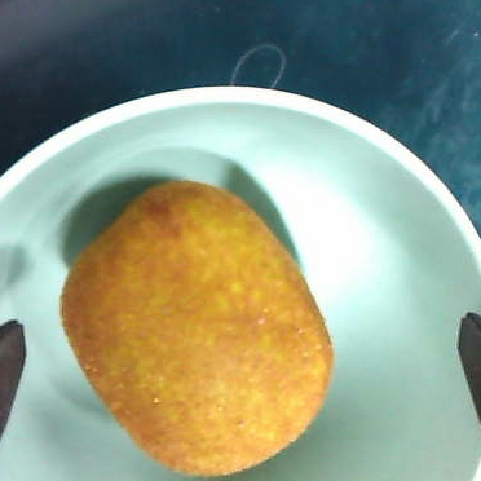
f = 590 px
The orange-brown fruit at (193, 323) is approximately 2 in in width.
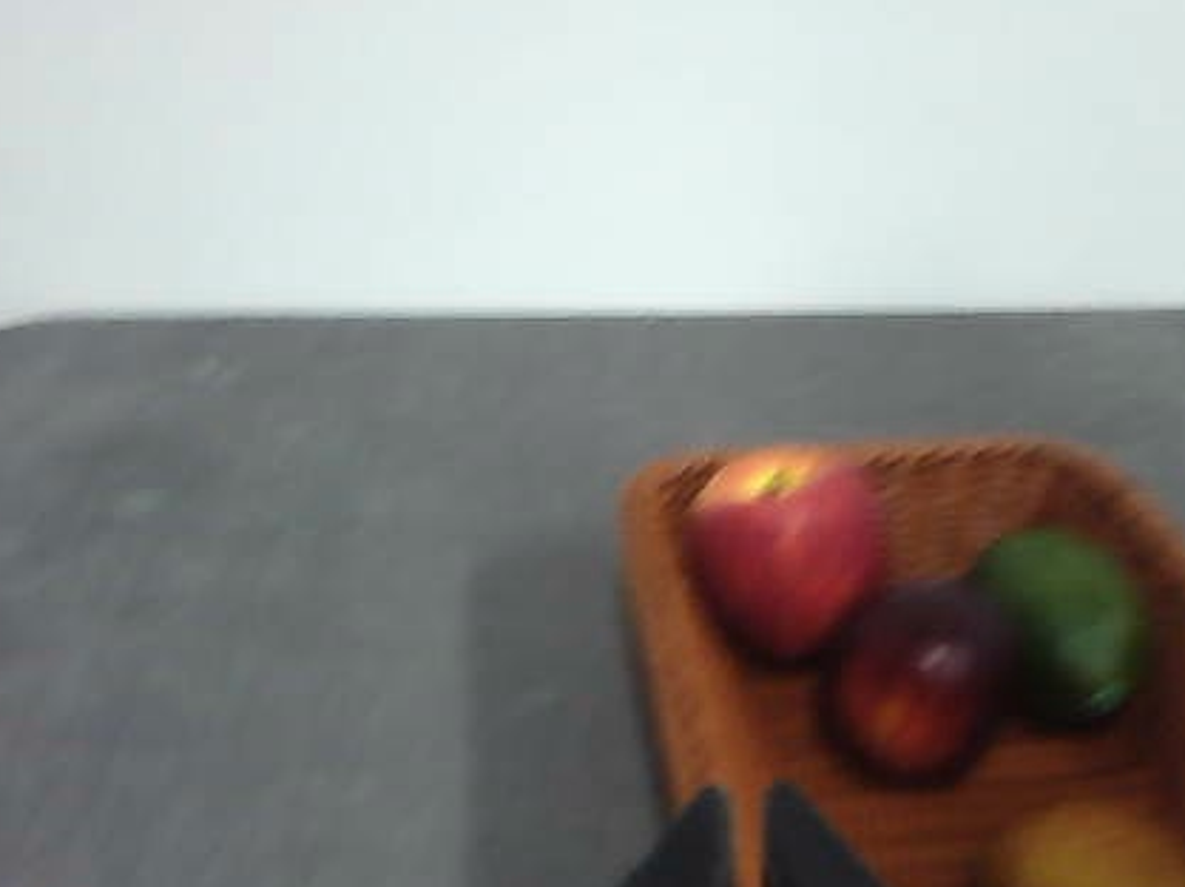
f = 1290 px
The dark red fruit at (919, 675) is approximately 2 in in width.
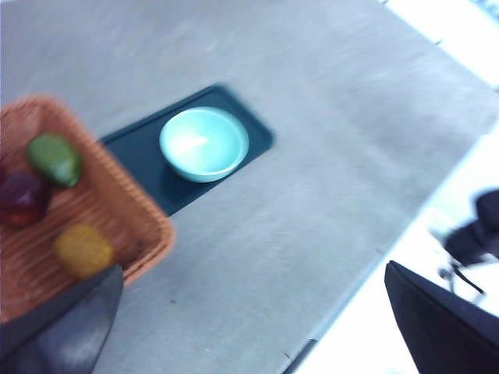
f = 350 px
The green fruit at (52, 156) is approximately 2 in in width.
